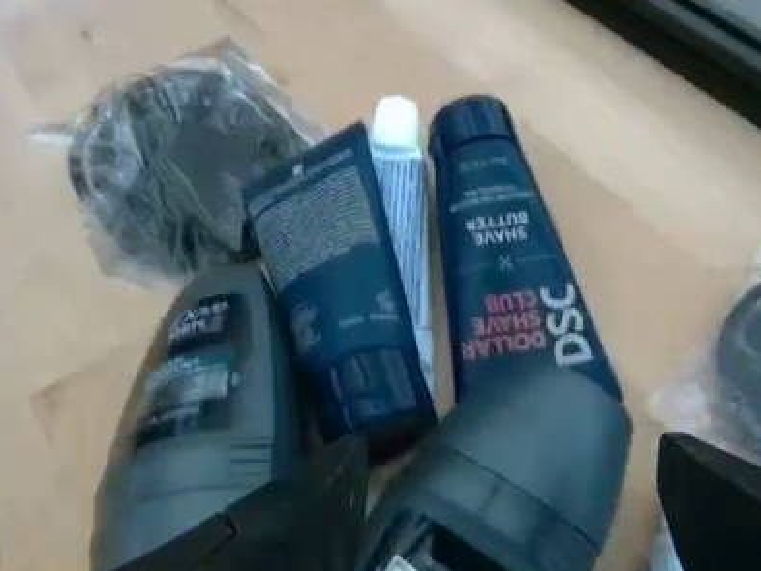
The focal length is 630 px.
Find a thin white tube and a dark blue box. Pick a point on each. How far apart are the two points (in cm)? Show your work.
Thin white tube: pixel (399, 184), depth: about 19.4 cm
Dark blue box: pixel (335, 281), depth: about 16.3 cm
Difference in the image plane: about 3.6 cm
Depth difference = 19.4 - 16.3 = 3.1 cm
Straight-line distance = sqrt(difference in the image plane^2 + depth difference^2) = sqrt(3.6^2 + 3.1^2) = 4.8 cm
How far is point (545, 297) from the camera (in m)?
0.18
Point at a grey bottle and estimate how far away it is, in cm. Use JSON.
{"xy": [487, 523], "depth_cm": 11.9}
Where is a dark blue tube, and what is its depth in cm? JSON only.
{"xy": [496, 240], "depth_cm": 18.3}
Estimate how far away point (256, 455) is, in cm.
12.9
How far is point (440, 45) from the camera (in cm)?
26.1
